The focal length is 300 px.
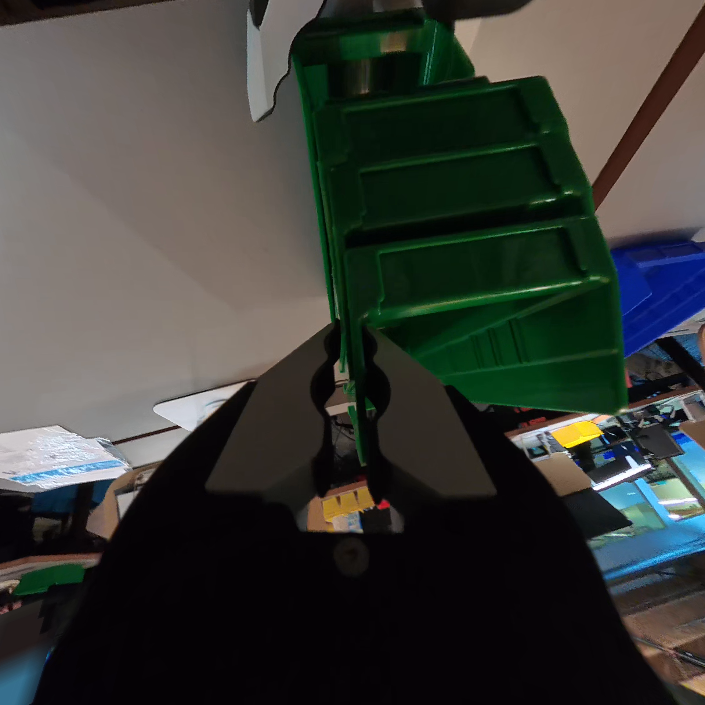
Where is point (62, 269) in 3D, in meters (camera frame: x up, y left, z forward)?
(0.087, 0.305, 0.312)

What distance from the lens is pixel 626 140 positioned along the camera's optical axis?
0.351m

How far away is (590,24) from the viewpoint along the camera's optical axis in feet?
0.814

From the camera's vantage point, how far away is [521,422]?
1.945 metres

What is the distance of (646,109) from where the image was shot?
1.061 ft

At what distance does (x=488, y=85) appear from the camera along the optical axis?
0.136 meters

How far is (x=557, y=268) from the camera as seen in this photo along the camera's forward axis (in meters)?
0.119

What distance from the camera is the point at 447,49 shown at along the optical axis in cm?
18.4

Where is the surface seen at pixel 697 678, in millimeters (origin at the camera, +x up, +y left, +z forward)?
(-3722, -3945, 3382)

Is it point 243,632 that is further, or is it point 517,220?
point 517,220

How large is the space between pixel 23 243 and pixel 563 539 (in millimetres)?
442

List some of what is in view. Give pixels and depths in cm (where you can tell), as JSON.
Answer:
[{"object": "white plastic packet", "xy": [57, 458], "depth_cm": 64.1}, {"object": "lowest bin", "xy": [442, 53], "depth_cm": 18.8}, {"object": "blue bin", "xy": [656, 282]}]

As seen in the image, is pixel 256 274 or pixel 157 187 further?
pixel 256 274

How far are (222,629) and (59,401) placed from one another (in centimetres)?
64.4

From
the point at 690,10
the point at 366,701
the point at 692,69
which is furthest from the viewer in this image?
the point at 692,69

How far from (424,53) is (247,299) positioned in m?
0.313

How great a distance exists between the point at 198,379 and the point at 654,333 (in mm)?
914

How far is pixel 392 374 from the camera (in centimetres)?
9.9
